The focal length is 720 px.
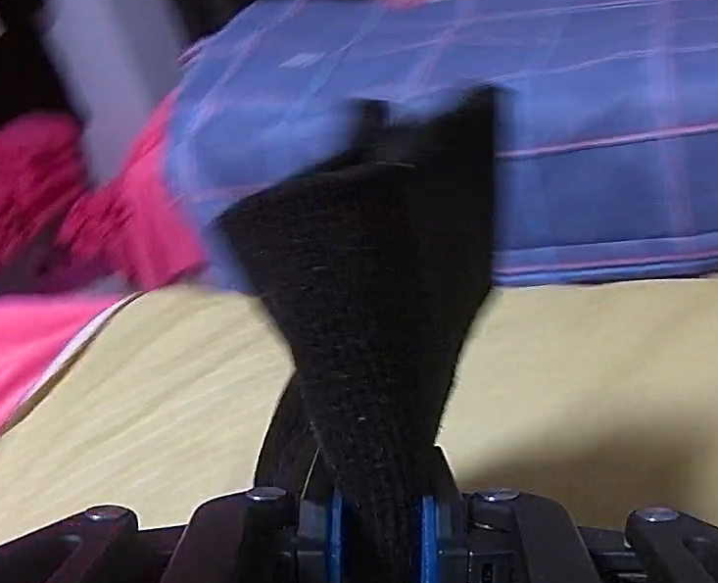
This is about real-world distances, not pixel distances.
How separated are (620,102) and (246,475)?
60.0 centimetres

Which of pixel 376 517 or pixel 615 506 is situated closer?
pixel 376 517

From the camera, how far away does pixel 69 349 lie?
0.555 meters

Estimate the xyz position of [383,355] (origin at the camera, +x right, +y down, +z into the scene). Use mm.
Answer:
(3, 8, 95)

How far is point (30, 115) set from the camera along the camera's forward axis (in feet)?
6.574

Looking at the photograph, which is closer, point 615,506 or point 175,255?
point 615,506

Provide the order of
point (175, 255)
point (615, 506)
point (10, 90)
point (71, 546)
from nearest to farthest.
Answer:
point (71, 546) < point (615, 506) < point (175, 255) < point (10, 90)

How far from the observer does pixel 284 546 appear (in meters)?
0.092

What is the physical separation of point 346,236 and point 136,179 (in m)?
1.124

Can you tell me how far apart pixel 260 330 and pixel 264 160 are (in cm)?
53.8

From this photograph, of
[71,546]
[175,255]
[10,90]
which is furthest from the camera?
[10,90]

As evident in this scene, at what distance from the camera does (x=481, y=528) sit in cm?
9.3

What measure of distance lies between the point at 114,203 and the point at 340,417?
1.935 metres

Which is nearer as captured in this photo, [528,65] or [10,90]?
[528,65]

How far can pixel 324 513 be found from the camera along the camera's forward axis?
96mm

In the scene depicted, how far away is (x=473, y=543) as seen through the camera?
0.091 meters

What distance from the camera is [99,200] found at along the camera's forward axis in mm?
1941

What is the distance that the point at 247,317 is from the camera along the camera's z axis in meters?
0.518

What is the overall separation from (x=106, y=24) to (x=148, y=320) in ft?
5.207

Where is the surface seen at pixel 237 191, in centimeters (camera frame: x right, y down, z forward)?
(-17.2, -14.1, 102.2)

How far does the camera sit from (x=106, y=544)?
79 millimetres

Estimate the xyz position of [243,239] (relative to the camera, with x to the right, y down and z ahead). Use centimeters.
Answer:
(-1.5, -0.7, 9.5)

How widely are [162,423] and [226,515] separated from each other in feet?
1.246
